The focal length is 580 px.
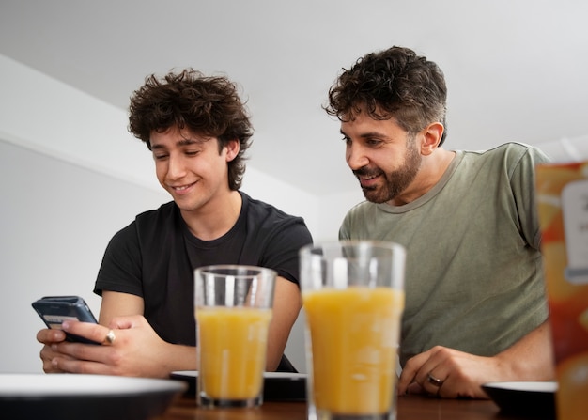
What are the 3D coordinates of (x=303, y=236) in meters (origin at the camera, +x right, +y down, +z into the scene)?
(0.03, 0.07, 1.62)

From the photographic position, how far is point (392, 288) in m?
0.48

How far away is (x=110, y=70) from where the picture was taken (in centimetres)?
407

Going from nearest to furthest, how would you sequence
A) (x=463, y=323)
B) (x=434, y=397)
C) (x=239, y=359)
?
(x=239, y=359) → (x=434, y=397) → (x=463, y=323)

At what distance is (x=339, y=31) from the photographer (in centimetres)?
352

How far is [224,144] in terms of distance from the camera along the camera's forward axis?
190 cm

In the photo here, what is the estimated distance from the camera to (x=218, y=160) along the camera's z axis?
1.83 meters

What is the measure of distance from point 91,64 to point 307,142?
1.98m

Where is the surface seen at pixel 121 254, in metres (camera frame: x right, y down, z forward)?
(-0.48, 0.12, 1.64)

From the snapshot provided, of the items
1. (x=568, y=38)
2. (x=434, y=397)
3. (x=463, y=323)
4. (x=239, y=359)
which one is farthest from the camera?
(x=568, y=38)

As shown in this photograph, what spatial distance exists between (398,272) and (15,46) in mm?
3952

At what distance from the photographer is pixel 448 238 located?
5.20 feet

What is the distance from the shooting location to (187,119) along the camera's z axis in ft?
5.80

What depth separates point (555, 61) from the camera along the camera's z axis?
152 inches

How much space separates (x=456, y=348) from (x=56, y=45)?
326cm

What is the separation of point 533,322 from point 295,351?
3092 mm

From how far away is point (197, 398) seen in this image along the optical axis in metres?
0.70

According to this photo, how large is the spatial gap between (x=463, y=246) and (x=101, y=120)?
3630 millimetres

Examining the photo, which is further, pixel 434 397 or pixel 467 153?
pixel 467 153

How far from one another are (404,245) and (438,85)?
58 centimetres

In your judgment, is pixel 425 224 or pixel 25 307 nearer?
pixel 425 224

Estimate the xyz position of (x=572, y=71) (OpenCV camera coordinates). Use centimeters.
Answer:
(189, -94, 397)

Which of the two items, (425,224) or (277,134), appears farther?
(277,134)
